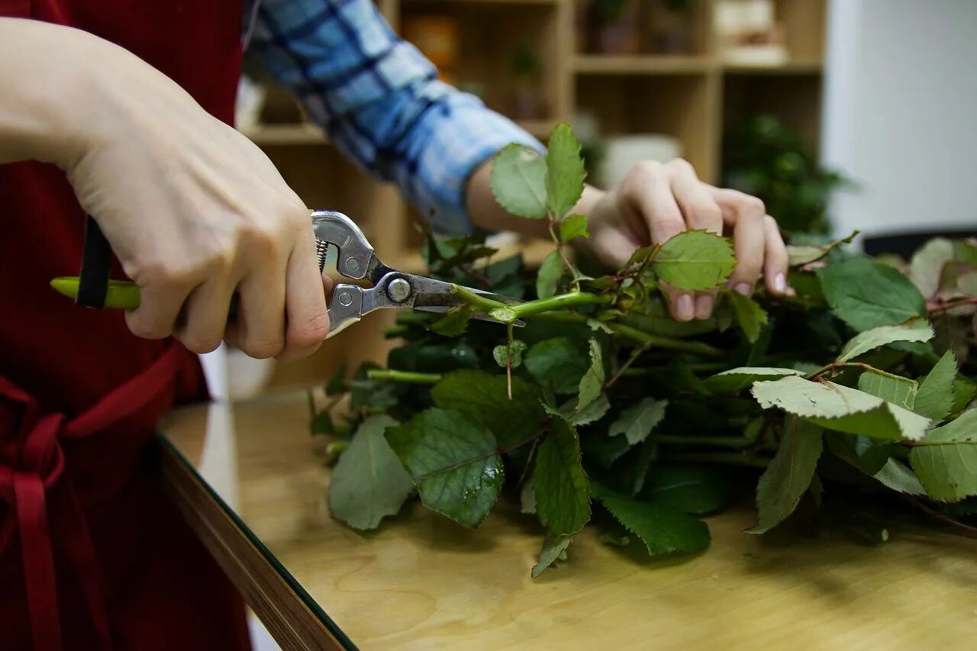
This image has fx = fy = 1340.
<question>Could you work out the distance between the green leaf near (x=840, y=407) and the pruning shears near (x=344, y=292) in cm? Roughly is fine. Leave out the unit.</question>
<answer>21</answer>
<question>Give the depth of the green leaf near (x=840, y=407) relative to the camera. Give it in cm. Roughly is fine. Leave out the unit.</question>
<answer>50</answer>
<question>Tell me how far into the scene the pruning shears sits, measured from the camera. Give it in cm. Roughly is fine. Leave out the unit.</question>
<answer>57</answer>
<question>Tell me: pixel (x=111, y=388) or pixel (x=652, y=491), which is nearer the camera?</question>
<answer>pixel (x=652, y=491)</answer>
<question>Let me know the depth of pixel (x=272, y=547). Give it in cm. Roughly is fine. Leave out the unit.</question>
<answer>56</answer>
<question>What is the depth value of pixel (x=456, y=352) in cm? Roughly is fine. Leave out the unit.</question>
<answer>65</answer>
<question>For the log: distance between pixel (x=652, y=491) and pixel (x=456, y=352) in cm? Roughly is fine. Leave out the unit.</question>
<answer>12</answer>
